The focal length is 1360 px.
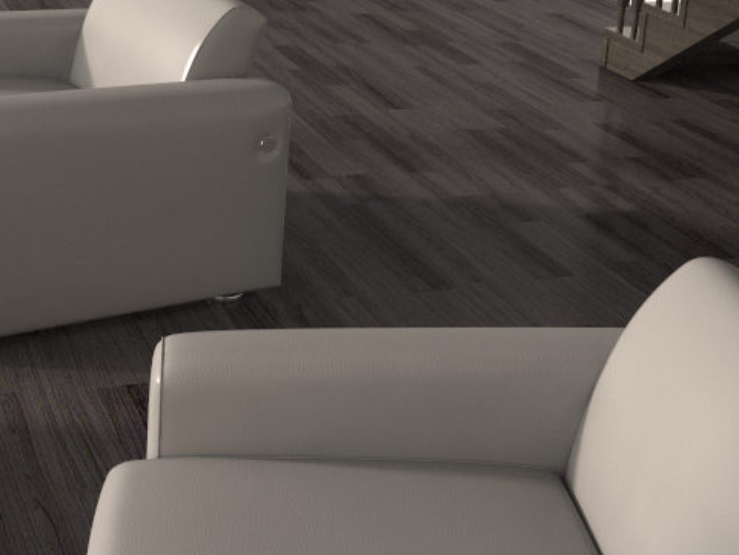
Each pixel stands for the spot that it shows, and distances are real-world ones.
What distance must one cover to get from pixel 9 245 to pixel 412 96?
2573mm

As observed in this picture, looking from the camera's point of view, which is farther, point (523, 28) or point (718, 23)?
point (523, 28)

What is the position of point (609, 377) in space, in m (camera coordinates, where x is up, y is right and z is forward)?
(-0.14, 0.34, 1.92)

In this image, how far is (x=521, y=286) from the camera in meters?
3.60

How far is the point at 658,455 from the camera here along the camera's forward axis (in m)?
1.71

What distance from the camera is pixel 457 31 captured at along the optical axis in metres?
6.49

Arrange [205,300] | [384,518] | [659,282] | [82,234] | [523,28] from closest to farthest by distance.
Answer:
1. [384,518]
2. [82,234]
3. [205,300]
4. [659,282]
5. [523,28]

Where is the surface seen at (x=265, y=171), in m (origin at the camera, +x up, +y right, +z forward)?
(0.25, -0.25, 3.27)

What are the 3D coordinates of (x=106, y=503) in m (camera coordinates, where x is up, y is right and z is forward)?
(-0.28, -0.33, 1.82)

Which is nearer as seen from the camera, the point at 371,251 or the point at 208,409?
the point at 208,409

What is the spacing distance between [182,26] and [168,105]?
31cm

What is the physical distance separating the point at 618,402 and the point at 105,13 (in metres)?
2.22

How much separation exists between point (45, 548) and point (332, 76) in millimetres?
3343

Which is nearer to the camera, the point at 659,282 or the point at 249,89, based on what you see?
the point at 249,89

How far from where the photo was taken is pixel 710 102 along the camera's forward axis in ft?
18.3

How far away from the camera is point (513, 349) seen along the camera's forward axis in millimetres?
1971

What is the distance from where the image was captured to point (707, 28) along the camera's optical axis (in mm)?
5293

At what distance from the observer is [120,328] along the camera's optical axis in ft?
10.6

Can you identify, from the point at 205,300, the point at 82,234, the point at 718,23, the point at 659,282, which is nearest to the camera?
the point at 82,234

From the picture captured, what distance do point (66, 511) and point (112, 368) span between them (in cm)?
55

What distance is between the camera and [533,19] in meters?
6.92

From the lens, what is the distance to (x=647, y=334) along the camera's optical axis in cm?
186

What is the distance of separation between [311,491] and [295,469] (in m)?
0.06
